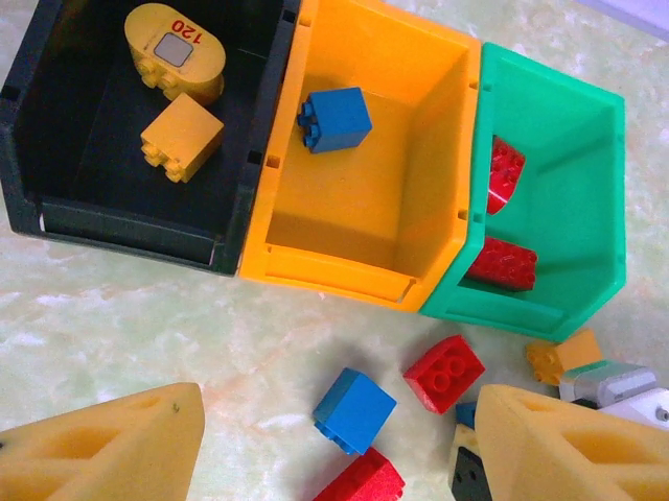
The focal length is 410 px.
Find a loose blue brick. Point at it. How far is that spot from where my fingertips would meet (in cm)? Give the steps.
Where the fingertips would meet: pixel (339, 378), depth: about 9.5 cm
Loose blue brick: pixel (355, 412), depth: about 25.1 cm
Ahead = object depth - fingertip depth = 25.1 - 9.5 = 15.6 cm
Right of the fingertips: about 1.2 cm
Down from the fingertips: about 7.0 cm
Distance = sqrt(ahead^2 + right^2 + down^2) = sqrt(15.6^2 + 1.2^2 + 7.0^2) = 17.1 cm
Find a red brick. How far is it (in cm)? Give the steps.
Location: (444, 372)
Opposite edges: (418, 398), (471, 349)
Apparent size = sqrt((471 - 418)^2 + (398 - 349)^2) = 72 px
True size: about 5.2 cm
Distance from the camera = focal length * true size / apparent size = 410 * 5.2 / 72 = 29.6 cm
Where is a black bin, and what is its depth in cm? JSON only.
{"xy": [125, 219], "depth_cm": 22.0}
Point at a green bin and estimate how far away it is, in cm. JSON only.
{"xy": [570, 261], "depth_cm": 30.3}
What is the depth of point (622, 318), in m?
0.362
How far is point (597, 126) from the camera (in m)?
0.304
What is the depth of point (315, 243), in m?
0.291
